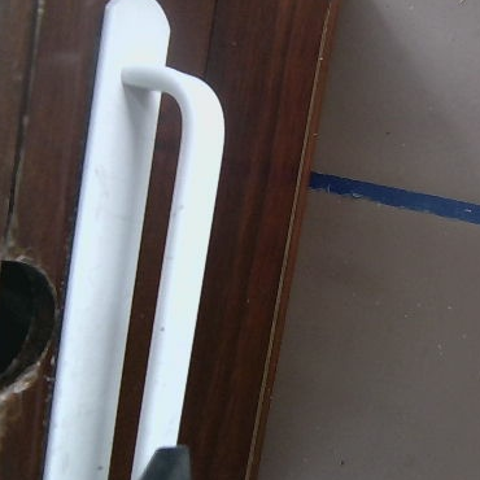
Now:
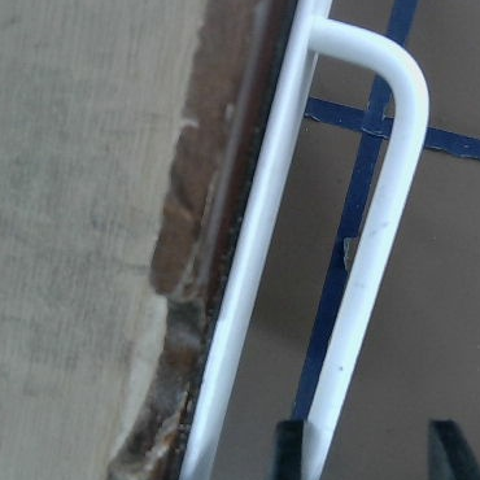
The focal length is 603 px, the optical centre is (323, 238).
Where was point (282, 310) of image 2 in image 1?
out of view
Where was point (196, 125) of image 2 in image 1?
moved
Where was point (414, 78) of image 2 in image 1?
moved
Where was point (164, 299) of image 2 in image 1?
moved
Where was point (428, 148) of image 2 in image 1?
out of view
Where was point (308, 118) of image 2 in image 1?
out of view
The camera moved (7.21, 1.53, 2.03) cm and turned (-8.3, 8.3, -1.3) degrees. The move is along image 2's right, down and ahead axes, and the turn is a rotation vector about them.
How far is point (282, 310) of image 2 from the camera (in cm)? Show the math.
Match in image 1: out of view, so can't triangulate
Estimated depth ≈ 30.6 cm
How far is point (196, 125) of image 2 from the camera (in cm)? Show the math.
Match in image 1: it moved, so can't triangulate
Estimated depth ≈ 10.8 cm
